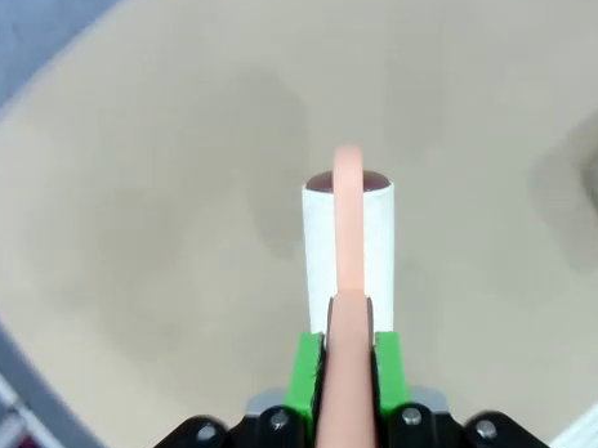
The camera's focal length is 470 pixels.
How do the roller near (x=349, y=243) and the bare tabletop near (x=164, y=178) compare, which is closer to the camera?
the roller
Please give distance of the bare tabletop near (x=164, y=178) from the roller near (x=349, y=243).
around 24.5 centimetres
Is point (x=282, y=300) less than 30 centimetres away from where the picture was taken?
no
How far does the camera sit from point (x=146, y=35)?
around 35.6 centimetres
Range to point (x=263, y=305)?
around 38.6 centimetres
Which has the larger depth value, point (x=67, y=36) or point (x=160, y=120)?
point (x=67, y=36)
